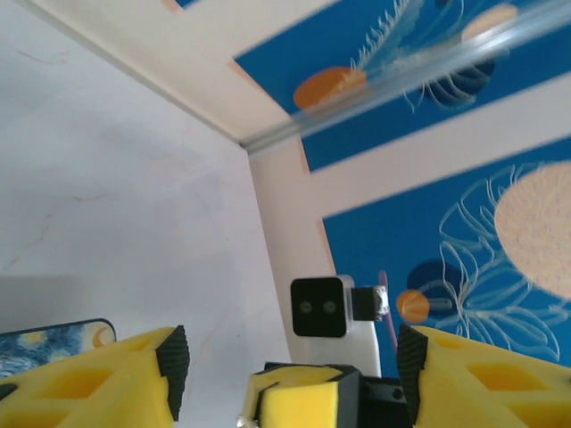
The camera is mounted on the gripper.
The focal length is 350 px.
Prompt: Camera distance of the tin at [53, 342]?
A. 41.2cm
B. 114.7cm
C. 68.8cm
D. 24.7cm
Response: D

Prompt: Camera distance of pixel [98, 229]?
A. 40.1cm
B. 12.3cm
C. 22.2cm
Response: A

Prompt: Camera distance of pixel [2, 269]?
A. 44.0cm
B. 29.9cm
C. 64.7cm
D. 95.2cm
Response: B

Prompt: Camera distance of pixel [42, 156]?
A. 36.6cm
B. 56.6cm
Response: A

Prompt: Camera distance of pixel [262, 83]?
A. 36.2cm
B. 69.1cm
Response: B

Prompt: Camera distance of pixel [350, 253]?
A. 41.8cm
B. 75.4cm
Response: B

